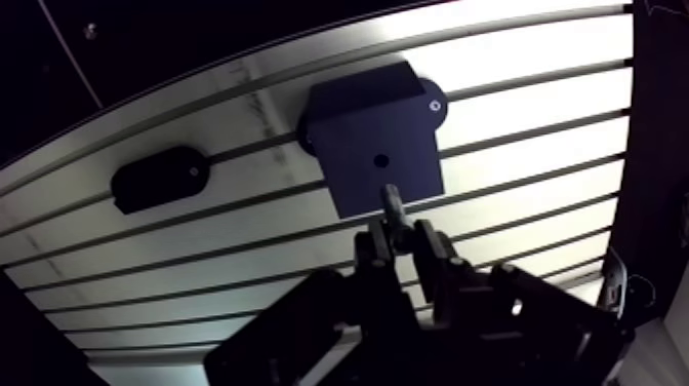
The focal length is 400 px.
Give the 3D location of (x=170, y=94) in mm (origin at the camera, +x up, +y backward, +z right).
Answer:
(81, -287, -126)

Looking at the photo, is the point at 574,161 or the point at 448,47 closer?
the point at 448,47

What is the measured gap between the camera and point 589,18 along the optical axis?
0.795 ft

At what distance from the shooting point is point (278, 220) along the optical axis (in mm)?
361

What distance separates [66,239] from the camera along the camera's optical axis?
381 millimetres

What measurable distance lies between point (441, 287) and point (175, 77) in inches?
9.92

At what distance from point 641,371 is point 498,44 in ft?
9.930

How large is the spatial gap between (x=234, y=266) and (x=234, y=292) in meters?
0.043

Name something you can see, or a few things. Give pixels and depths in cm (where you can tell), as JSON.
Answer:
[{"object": "black oblong holder", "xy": [157, 178], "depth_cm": 31.8}, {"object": "dark block", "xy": [360, 117], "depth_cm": 22.7}, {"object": "screw", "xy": [435, 106]}]

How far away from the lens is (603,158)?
12.76 inches

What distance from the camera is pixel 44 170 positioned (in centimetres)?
33.2

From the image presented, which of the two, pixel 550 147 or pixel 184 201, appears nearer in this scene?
pixel 550 147

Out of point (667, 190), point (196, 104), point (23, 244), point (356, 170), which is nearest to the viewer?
point (356, 170)

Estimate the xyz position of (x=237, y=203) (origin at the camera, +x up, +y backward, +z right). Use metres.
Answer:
(-0.006, -0.357, -0.085)

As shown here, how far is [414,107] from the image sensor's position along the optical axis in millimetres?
223

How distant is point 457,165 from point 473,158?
0.015 meters

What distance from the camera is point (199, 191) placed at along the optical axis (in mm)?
328

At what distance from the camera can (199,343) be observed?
489mm
